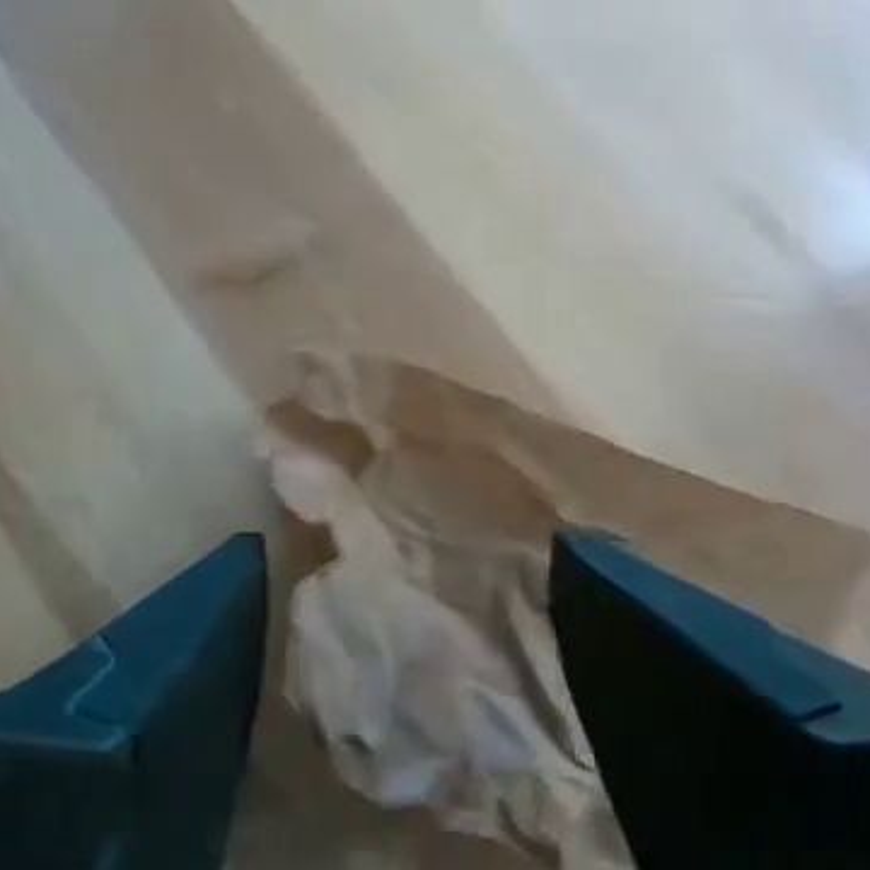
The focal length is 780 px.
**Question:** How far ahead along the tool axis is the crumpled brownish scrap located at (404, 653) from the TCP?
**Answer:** 7 millimeters

